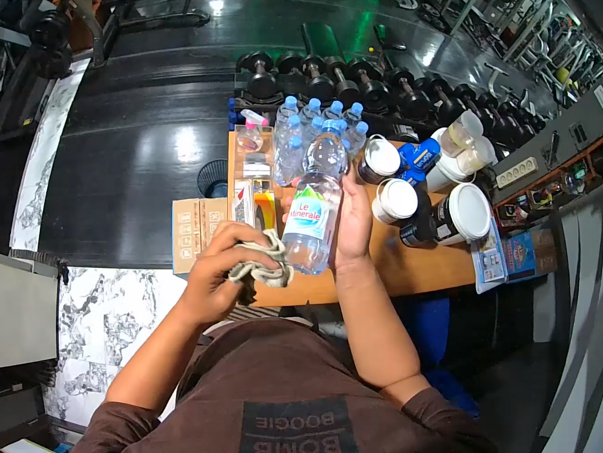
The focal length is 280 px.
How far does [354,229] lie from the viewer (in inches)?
14.25

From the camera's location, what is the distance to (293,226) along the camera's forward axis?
0.36 meters

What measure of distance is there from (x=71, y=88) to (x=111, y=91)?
48.1 centimetres

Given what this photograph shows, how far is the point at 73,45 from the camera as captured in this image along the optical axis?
1.42 metres

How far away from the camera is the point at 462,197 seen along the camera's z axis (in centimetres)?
83.1

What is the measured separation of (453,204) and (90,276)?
1878 millimetres

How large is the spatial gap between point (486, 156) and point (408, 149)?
29.0cm

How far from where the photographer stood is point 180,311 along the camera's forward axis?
1.058ft

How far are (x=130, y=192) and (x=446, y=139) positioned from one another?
1.69 meters

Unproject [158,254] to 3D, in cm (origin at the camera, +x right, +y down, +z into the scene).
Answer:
(-80.9, 16.4, 144.8)

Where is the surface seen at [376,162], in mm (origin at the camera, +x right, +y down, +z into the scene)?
(247, -204, 876)

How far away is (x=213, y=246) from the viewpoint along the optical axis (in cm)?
32.0

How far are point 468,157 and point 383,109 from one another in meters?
0.40

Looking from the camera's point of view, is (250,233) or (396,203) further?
(396,203)

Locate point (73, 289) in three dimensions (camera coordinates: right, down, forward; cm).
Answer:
(-138.6, 40.9, 129.2)

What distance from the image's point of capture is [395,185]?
86.8 cm

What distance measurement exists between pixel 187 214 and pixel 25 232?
136.2 cm

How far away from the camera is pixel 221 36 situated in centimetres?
217.0

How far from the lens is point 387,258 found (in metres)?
0.92
